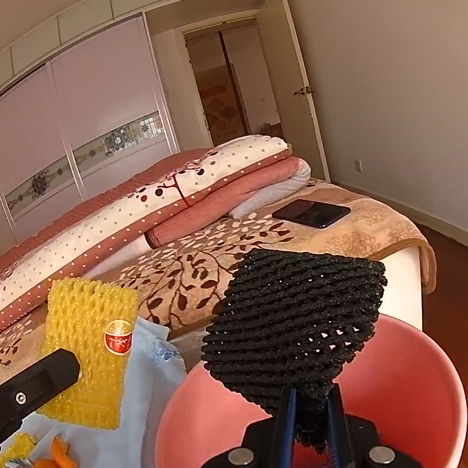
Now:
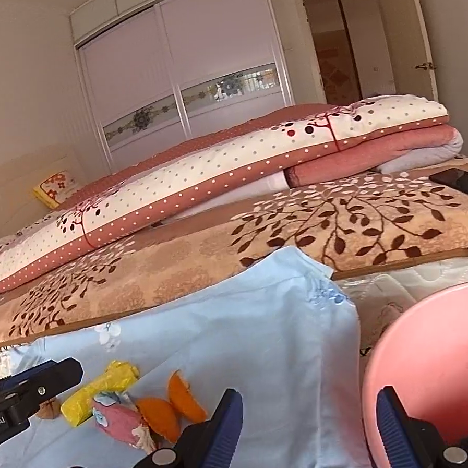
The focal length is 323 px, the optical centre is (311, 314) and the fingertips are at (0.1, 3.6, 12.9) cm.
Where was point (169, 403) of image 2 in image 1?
[52, 460]
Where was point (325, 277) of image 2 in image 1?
[157, 339]
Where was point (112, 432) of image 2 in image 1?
out of view
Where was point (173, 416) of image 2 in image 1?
out of view
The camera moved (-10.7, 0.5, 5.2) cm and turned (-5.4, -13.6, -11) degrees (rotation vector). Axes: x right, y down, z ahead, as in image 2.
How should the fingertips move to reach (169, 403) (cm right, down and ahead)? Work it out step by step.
In image 1: (52, 460)
Lens distortion: too large to triangulate
Depth ≈ 24.3 cm
Right of the camera ≈ -11.8 cm
Down from the camera ≈ 7.3 cm
Offset = (right, down, depth) − fingertips = (-11.8, 7.3, 24.3) − (0.1, 3.6, 12.9) = (-11.9, 3.7, 11.4) cm
Between the fingers? no
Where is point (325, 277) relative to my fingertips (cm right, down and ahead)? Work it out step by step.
In image 1: (157, 339)
Lens distortion: too large to triangulate
Depth ≈ 32.0 cm
Right of the camera = (x − centre x) × depth ÷ focal length = (325 − 311) × 32.0 ÷ 323 = 1.4 cm
Down from the camera = (y − centre y) × depth ÷ focal length = (277 − 314) × 32.0 ÷ 323 = -3.7 cm
Offset = (right, down, depth) − fingertips = (1.4, -3.7, 32.0) − (0.1, 3.6, 12.9) = (1.3, -7.3, 19.1) cm
Between the fingers? no
